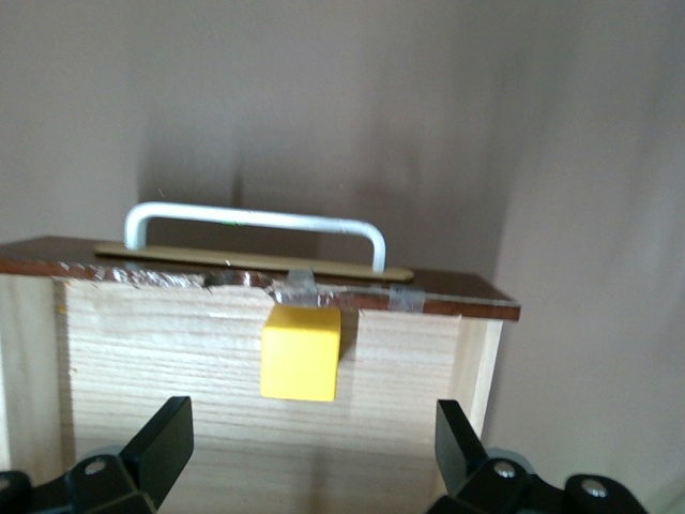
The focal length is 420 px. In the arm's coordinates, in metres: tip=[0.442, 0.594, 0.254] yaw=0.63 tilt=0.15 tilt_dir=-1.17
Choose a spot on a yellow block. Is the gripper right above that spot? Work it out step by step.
Yellow block: pixel (302, 351)
Where the gripper would land: (340, 250)
Gap right in the image ~ -0.018 m
Gap up in the image ~ -0.024 m
Image right, in the arm's axes = (cos(yaw), sin(yaw)) = (cos(0.63), sin(0.63)) = (0.808, 0.589)
Image up, in the arm's axes = (-sin(yaw), cos(yaw)) = (-0.589, 0.808)
Move = gap right * image right + gap up * image up = -0.018 * (0.808, 0.589) + (-0.024) * (-0.589, 0.808) = (0.000, -0.030) m
Goal = tip + move = (0.442, 0.594) + (0.000, -0.030) = (0.442, 0.564) m
Distance to move = sqrt(0.000**2 + (-0.030)**2) = 0.030 m
Lined up (within 0.02 m)? 0.030 >= 0.02, so no
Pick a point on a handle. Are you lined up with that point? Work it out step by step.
Handle: pixel (260, 221)
Where the gripper would land: (340, 250)
Gap right in the image ~ -0.045 m
Gap up in the image ~ 0.056 m
Image right, in the arm's axes = (cos(yaw), sin(yaw)) = (cos(0.63), sin(0.63)) = (0.808, 0.589)
Image up, in the arm's axes = (-sin(yaw), cos(yaw)) = (-0.589, 0.808)
Move = gap right * image right + gap up * image up = -0.045 * (0.808, 0.589) + 0.056 * (-0.589, 0.808) = (-0.069, 0.019) m
Goal = tip + move = (0.442, 0.594) + (-0.069, 0.019) = (0.373, 0.613) m
Distance to move = sqrt((-0.069)**2 + 0.019**2) = 0.072 m
Lined up (within 0.02 m)? 0.072 >= 0.02, so no
